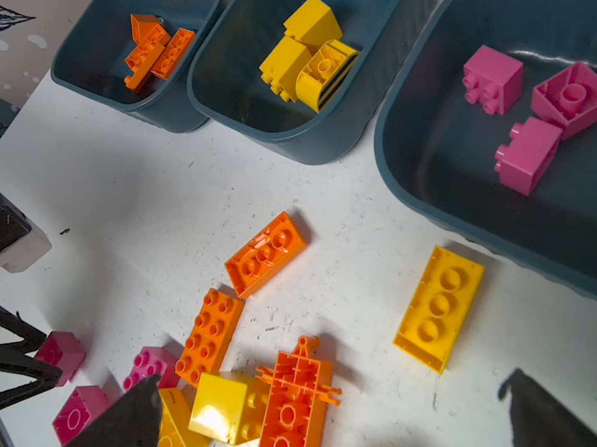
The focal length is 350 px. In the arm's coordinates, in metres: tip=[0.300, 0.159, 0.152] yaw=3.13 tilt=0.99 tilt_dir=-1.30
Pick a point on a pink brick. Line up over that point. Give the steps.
Pink brick: pixel (575, 98)
Where the gripper would land: (424, 386)
Error right in the picture ≈ 0.116 m
Error up in the picture ≈ 0.151 m
Picture right, in the arm's axes = (cos(yaw), sin(yaw)) = (cos(3.13), sin(3.13)) = (-1.000, 0.012)
Picture up, in the arm's axes = (-sin(yaw), cos(yaw)) = (-0.012, -1.000)
Move = error right × picture right + error up × picture up = 0.116 × (-1.000, 0.012) + 0.151 × (-0.012, -1.000) = (-0.118, -0.150) m
New position = tip + move = (0.300, 0.159) + (-0.118, -0.150) = (0.182, 0.009) m
Length of the move = √((-0.118)² + (-0.150)²) = 0.191 m
Lined up to begin with (within 0.02 m)? 0.191 ≥ 0.02, so no
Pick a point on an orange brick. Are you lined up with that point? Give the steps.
Orange brick: pixel (221, 310)
Where the gripper would land: (424, 386)
Error right in the picture ≈ -0.145 m
Error up in the picture ≈ 0.049 m
Picture right, in the arm's axes = (cos(yaw), sin(yaw)) = (cos(3.13), sin(3.13)) = (-1.000, 0.012)
Picture up, in the arm's axes = (-sin(yaw), cos(yaw)) = (-0.012, -1.000)
Move = error right × picture right + error up × picture up = -0.145 × (-1.000, 0.012) + 0.049 × (-0.012, -1.000) = (0.144, -0.051) m
New position = tip + move = (0.300, 0.159) + (0.144, -0.051) = (0.444, 0.108) m
Length of the move = √(0.144² + (-0.051)²) = 0.153 m
Lined up (within 0.02 m)? 0.153 ≥ 0.02, so no
